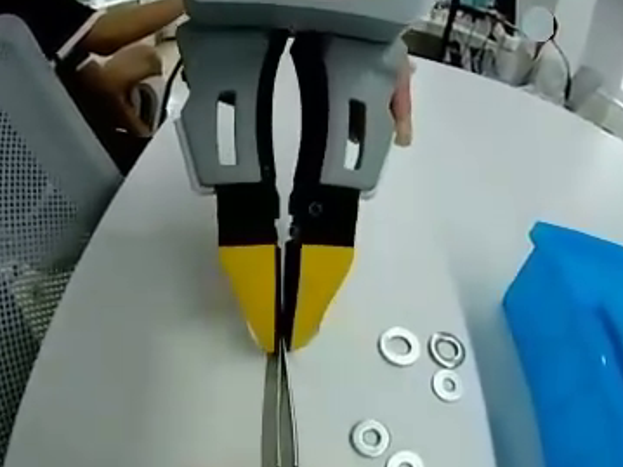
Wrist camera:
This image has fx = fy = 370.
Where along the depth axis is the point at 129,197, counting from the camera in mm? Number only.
223
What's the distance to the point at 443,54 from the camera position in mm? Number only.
1968
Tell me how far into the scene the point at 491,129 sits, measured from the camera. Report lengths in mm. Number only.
415
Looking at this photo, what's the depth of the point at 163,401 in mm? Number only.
125
